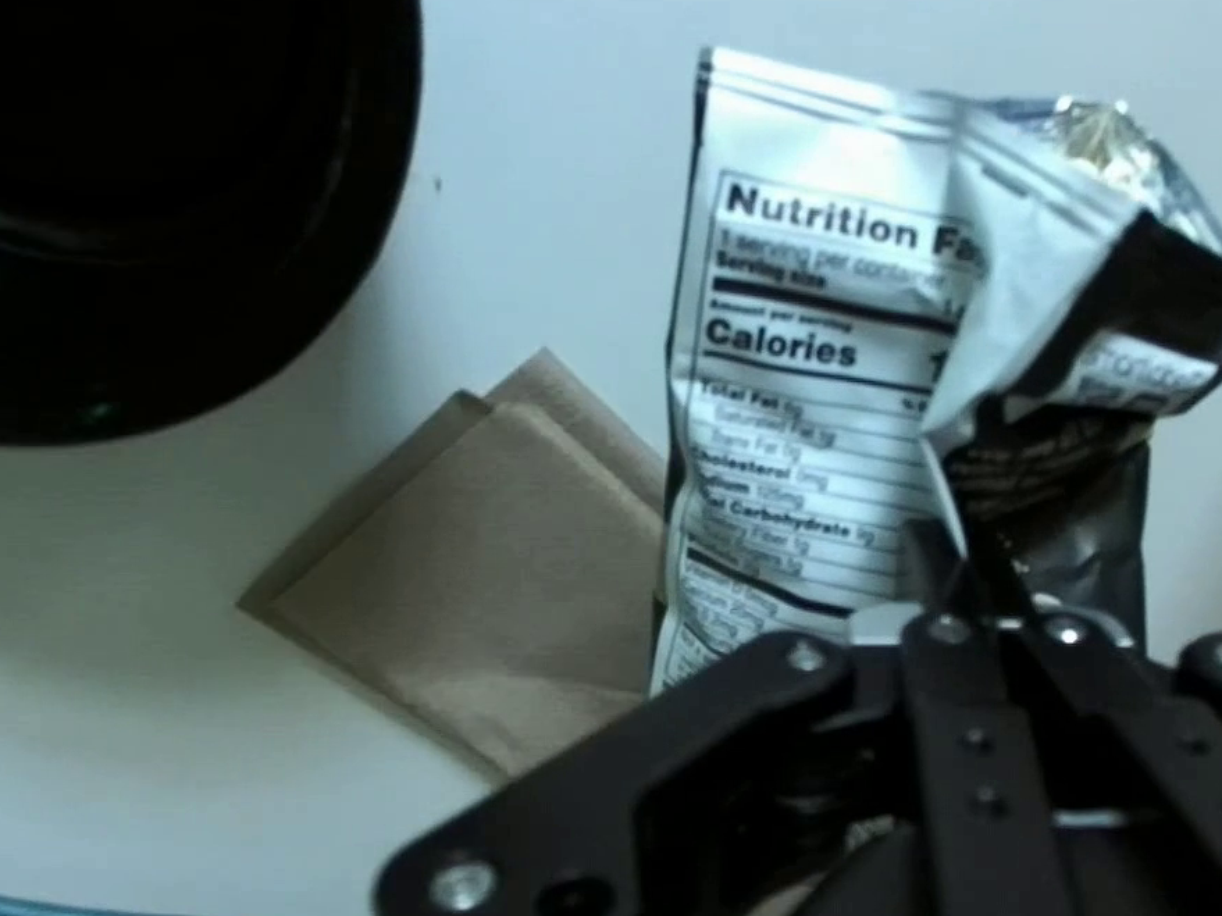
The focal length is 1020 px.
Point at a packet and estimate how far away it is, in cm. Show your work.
Position in the image: (902, 238)
Endpoints: (669, 367), (1149, 423)
Span in pixels = √((1149 - 669)² + (423 - 367)²) = 483 px
Actual span ≈ 7.2 cm
Depth = focal length × actual span / span in pixels = 1020 × 7.2 / 483 = 15.2 cm
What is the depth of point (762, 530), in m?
0.166
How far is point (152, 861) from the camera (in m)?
0.352
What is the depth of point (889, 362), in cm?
15.1
